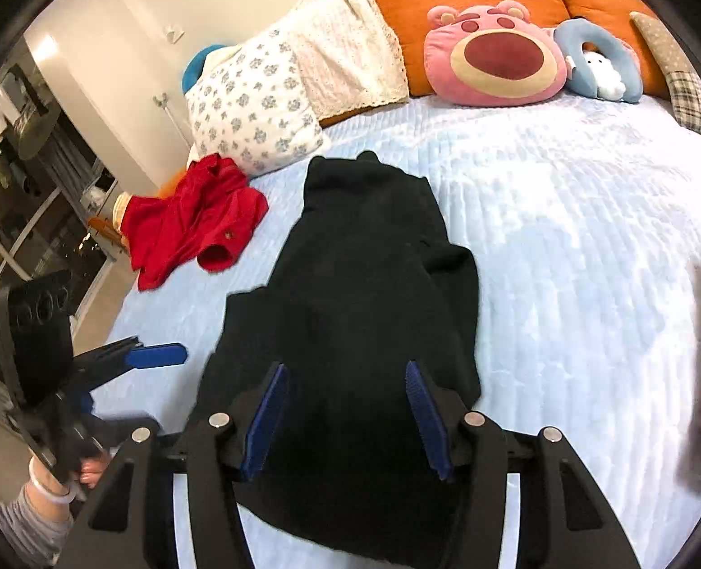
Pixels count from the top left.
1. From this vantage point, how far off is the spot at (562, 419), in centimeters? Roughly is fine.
Estimated at 13 cm.
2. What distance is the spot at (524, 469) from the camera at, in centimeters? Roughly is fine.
About 6 cm from the camera.
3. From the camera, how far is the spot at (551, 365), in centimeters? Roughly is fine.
Around 16 cm.
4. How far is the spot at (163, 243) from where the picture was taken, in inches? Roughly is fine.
Depth: 23 in.
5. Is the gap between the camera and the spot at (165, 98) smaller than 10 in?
No.
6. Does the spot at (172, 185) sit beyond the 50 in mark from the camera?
No.
